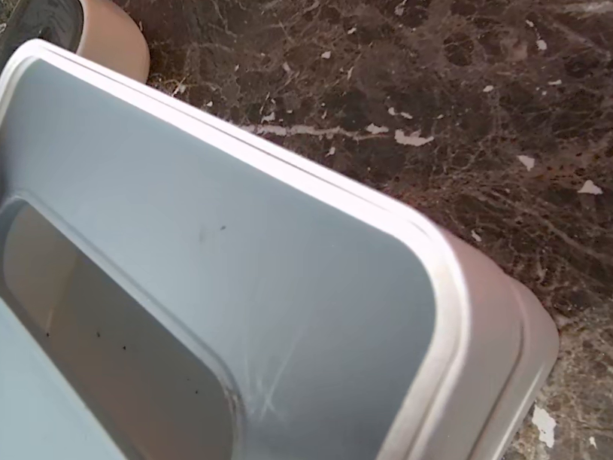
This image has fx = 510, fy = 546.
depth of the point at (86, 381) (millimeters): 130
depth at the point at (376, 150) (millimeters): 295
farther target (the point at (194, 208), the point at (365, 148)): point at (365, 148)
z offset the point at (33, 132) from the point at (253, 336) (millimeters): 47
